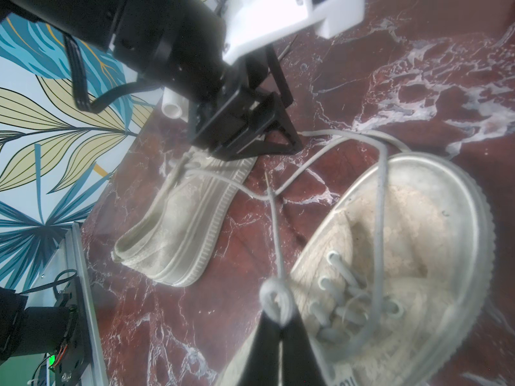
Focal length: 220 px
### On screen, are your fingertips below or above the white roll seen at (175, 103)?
below

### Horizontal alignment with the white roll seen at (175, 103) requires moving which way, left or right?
left

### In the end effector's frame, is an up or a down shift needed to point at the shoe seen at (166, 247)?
down

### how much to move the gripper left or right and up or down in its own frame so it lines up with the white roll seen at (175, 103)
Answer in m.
0.188 metres to the left and 0.043 metres up

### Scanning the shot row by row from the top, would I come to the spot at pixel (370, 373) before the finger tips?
no

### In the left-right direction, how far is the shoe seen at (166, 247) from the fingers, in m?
0.120 metres to the left

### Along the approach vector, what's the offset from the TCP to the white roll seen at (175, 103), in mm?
about 348 millimetres

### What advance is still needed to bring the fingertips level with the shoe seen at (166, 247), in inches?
about 4.6 inches

